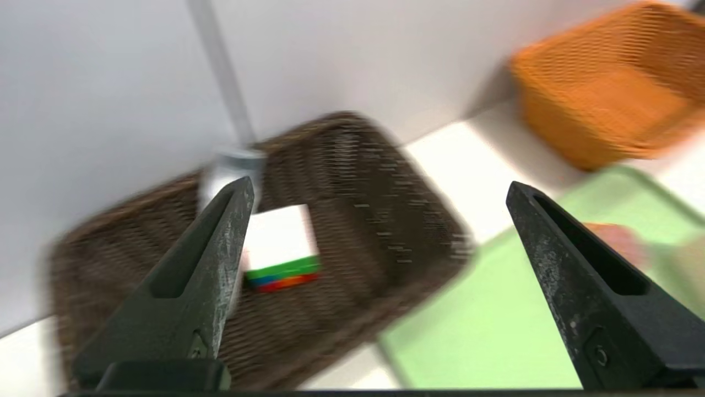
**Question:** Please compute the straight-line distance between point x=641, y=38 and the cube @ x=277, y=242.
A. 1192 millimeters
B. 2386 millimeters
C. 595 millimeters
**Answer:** C

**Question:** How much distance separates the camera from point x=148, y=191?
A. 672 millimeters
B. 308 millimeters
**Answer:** B

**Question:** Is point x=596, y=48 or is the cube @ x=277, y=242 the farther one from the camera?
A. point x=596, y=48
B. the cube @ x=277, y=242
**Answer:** A

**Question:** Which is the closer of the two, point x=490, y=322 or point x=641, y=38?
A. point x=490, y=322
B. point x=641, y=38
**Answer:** A

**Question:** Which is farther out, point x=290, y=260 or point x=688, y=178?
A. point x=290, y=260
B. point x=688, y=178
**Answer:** B

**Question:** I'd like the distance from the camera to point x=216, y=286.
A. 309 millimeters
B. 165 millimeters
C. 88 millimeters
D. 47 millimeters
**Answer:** C

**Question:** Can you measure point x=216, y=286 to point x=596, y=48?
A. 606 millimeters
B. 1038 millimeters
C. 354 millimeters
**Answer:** A

